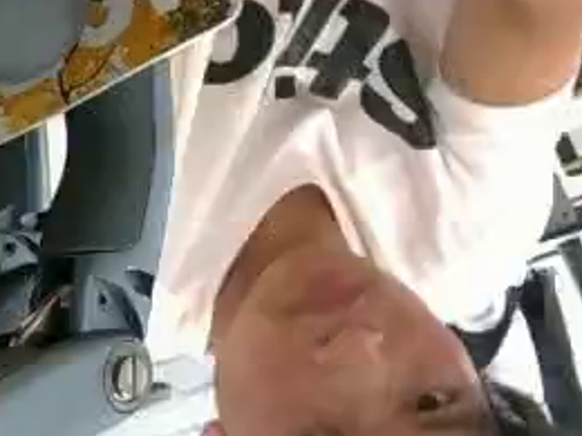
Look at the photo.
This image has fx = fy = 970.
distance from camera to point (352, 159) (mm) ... 743
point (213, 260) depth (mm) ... 684
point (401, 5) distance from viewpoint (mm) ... 755
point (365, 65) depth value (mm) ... 745
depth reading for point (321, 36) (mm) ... 714
